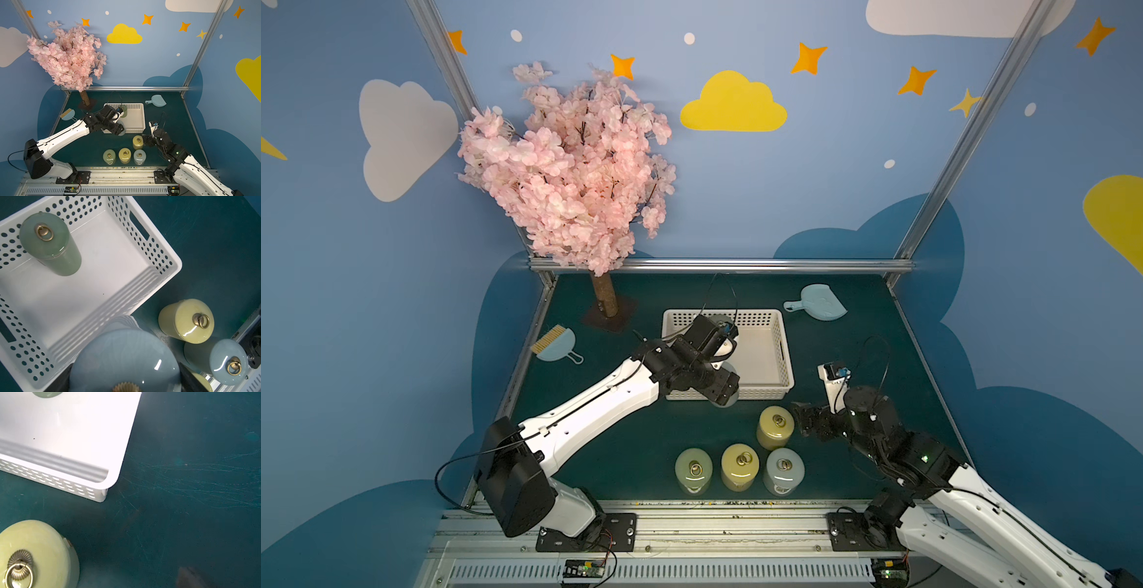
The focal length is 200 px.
viewer distance to the yellow canister at 31,571: 16.2cm.
the basket at 43,476 z-depth: 24.3cm.
estimated depth of pixel 6,496: 27.3cm.
pixel 49,408 camera distance: 33.5cm.
pixel 175,541 depth from viewpoint: 28.8cm.
pixel 133,529 z-depth: 28.5cm.
pixel 163,426 depth: 35.0cm.
